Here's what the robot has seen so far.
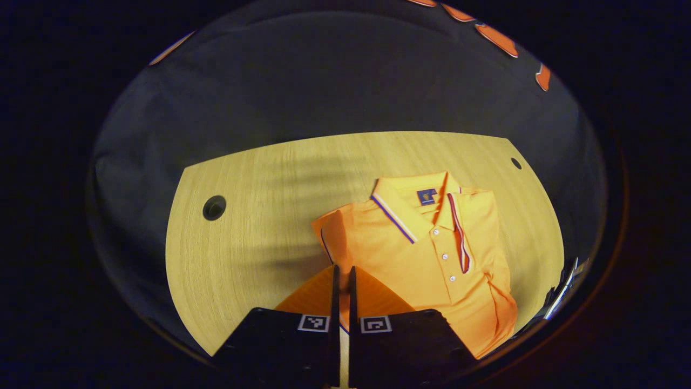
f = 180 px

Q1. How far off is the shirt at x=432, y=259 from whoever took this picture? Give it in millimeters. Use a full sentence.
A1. The shirt at x=432, y=259 lies at roughly 235 mm from the camera.

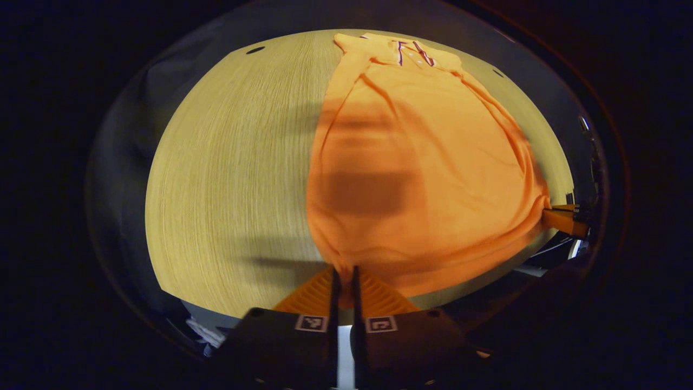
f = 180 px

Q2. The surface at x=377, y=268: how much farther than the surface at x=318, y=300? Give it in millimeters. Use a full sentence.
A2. The surface at x=377, y=268 is farther from the camera than the surface at x=318, y=300 by 54 mm.

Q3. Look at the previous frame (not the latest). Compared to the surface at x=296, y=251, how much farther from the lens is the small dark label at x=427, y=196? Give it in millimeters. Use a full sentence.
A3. Relative to the camera, the small dark label at x=427, y=196 is deeper than the surface at x=296, y=251 by 50 mm.

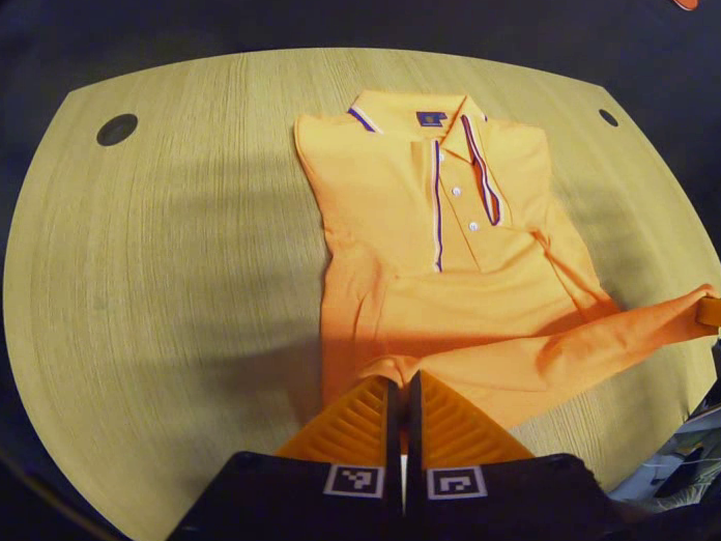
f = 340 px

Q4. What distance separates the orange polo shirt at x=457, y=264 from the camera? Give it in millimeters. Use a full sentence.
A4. The orange polo shirt at x=457, y=264 appears at a camera distance of 299 mm.

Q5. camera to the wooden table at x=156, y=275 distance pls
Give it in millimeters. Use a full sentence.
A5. The distance between the lens and the wooden table at x=156, y=275 is 261 mm.

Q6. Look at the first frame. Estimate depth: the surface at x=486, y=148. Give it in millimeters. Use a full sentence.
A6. The surface at x=486, y=148 sits 402 mm from the camera.

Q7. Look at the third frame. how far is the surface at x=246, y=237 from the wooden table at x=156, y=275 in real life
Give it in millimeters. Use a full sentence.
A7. The wooden table at x=156, y=275 and the surface at x=246, y=237 sit about 94 mm from each other.

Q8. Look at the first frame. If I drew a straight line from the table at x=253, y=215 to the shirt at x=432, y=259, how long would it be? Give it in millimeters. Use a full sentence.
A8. From the table at x=253, y=215 to the shirt at x=432, y=259 it is 311 mm.

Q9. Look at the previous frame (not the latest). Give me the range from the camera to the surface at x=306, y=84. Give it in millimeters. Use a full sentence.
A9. The distance between the camera and the surface at x=306, y=84 comes out to 187 mm.

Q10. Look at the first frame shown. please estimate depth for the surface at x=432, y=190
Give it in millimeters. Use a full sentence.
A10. The surface at x=432, y=190 is at a depth of 300 mm.

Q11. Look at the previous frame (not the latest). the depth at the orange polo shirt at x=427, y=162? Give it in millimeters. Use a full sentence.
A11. Looking through the camera, the orange polo shirt at x=427, y=162 is about 167 mm away.

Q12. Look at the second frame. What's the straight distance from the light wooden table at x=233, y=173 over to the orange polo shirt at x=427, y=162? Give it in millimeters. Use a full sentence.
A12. The Euclidean distance from the light wooden table at x=233, y=173 to the orange polo shirt at x=427, y=162 measures 211 mm.

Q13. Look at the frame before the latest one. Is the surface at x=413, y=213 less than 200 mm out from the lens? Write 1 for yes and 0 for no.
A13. 1

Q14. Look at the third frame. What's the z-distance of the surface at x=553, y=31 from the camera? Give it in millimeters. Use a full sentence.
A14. The surface at x=553, y=31 lies at roughly 362 mm from the camera.

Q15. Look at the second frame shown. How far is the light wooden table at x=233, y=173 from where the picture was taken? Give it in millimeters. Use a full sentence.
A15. The distance from the camera to the light wooden table at x=233, y=173 is 159 mm.

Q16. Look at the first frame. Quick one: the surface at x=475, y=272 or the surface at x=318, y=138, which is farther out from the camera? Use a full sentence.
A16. Checking the surface at x=318, y=138 against the surface at x=475, y=272, the farther from the camera turns out to be the surface at x=318, y=138.

